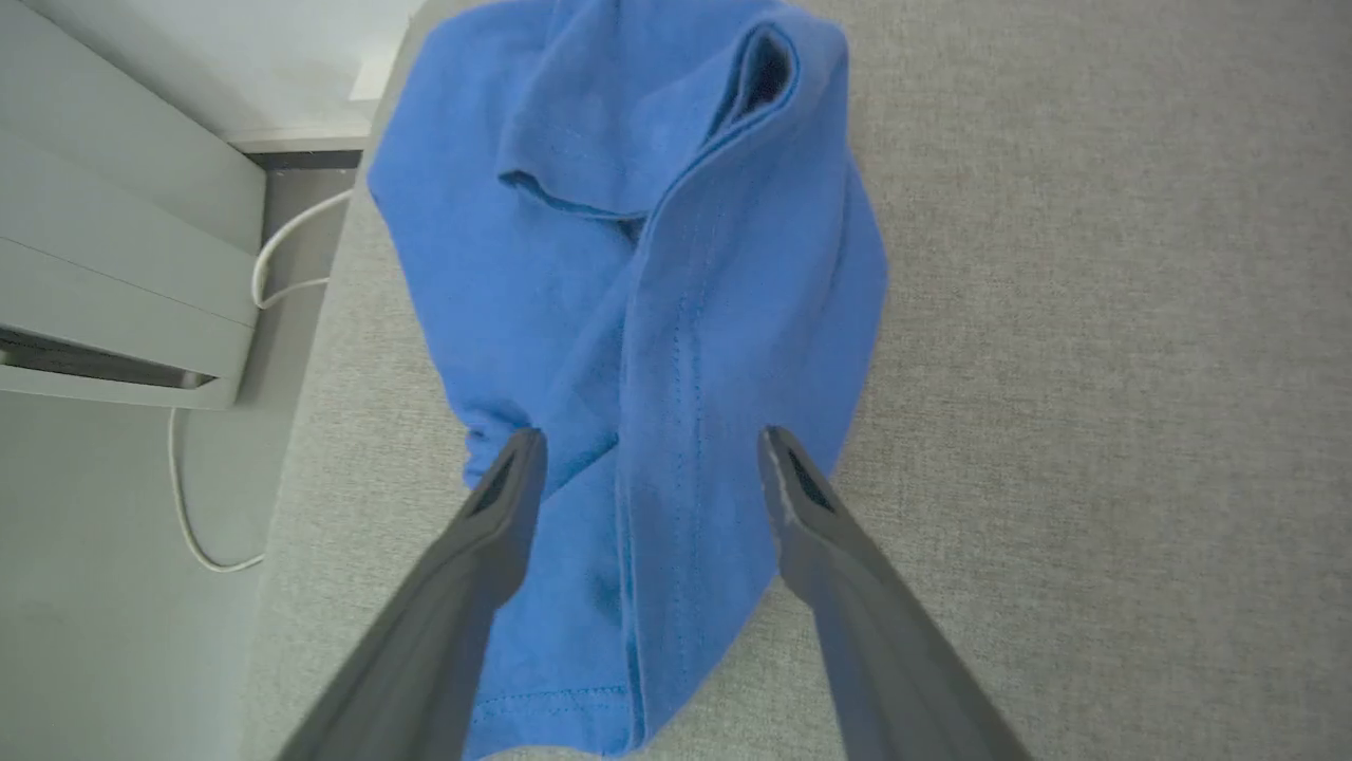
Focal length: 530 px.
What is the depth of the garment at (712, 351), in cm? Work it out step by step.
Real size ~ 13.7 cm
Edge pixels: (448, 397), (877, 324)
Size in the image = sqrt((877 - 448)**2 + (397 - 324)**2) = 435 px
Distance from the camera = focal length * real size / size in the image = 530 * 13.7 / 435 = 16.7 cm
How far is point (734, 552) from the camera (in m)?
0.137
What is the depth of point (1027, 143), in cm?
18.9
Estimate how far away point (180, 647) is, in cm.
62.8
